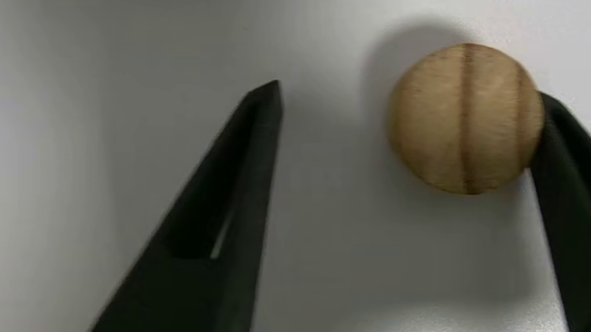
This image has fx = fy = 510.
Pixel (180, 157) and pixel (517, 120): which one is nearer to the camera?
Pixel (517, 120) is nearer the lens.

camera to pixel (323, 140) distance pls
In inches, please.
Depth: 5.3 in.

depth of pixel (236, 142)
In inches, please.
The camera is 4.5 in from pixel (236, 142).

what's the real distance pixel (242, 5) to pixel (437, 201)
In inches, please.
The distance is about 2.9 in.

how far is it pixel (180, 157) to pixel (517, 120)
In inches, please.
It's about 3.3 in.

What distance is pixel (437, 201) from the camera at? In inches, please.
5.2 in, roughly.

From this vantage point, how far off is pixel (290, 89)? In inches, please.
5.4 in, roughly.

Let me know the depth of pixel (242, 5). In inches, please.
5.4 in or so.

